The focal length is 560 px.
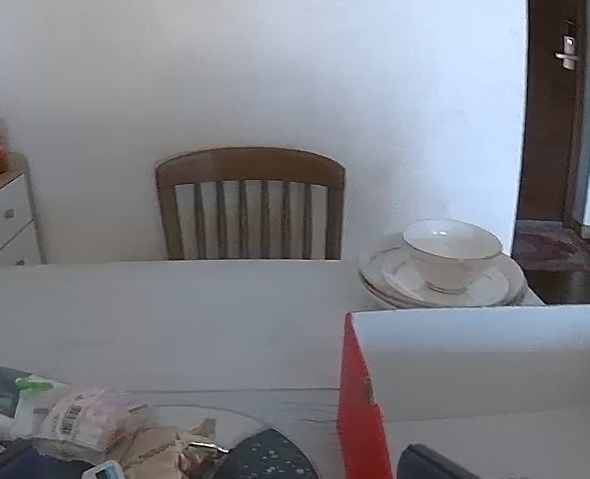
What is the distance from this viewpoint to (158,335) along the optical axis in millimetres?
585

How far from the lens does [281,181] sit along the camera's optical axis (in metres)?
1.300

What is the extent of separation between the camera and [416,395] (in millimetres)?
440

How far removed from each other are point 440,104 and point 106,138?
2.704ft

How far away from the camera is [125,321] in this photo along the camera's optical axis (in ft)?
2.014

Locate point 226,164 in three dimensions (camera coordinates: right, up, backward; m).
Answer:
(-0.157, 0.180, -1.302)

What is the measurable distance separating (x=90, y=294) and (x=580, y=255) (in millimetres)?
2719

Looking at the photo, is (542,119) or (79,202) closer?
(79,202)

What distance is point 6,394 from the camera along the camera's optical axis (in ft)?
1.386

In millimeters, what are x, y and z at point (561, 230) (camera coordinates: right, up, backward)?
(1578, 97, -3023)

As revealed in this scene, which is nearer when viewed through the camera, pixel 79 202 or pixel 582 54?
pixel 79 202

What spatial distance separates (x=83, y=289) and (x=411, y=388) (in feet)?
1.500

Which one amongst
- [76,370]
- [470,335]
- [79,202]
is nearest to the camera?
[470,335]

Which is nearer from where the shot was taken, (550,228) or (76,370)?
(76,370)

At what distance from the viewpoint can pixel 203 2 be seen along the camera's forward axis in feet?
3.978

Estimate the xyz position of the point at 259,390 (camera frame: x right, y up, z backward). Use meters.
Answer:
(-0.032, -0.138, -0.496)

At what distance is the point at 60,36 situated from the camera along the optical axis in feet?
3.987

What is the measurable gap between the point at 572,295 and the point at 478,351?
2193 millimetres

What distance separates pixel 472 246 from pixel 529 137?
265.2 cm

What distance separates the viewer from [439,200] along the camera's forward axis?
140.3 cm

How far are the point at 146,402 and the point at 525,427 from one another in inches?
13.45

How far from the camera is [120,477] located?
34.9cm

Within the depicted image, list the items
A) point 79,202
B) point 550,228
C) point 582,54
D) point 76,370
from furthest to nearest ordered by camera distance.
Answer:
point 550,228 → point 582,54 → point 79,202 → point 76,370
